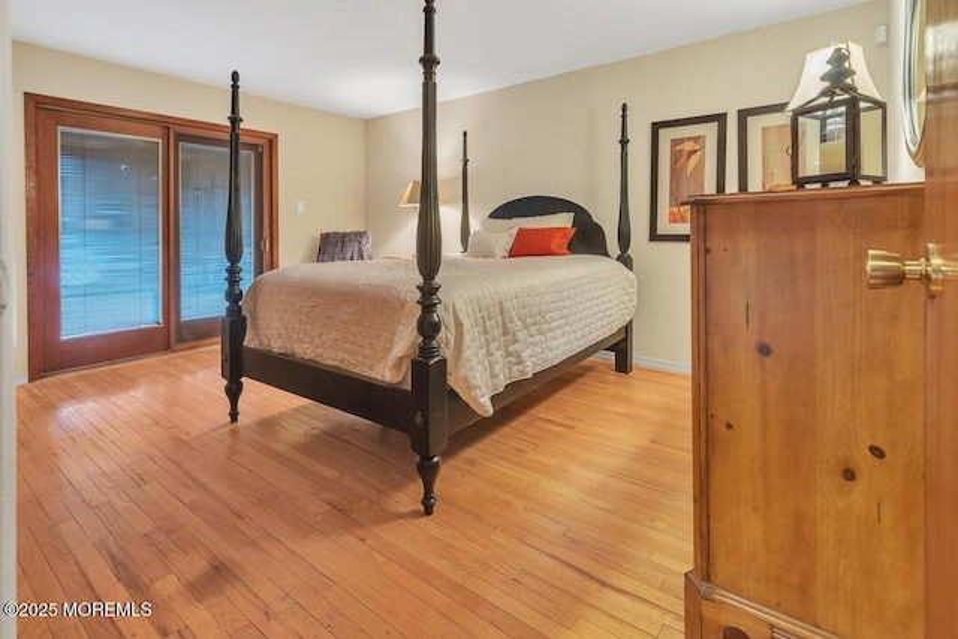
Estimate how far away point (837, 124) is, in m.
1.303
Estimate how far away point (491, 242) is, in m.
3.902
